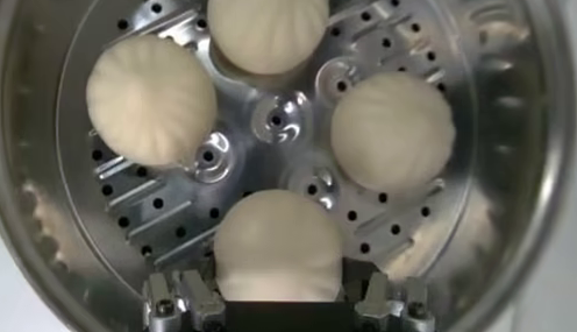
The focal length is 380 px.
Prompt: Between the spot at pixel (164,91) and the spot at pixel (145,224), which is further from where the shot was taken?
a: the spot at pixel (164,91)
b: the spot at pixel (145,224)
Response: b

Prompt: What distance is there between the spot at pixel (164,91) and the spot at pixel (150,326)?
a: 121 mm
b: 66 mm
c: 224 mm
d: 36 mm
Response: a

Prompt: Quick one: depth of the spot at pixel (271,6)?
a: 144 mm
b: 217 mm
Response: b

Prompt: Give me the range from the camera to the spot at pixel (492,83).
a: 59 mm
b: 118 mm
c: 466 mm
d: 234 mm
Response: d

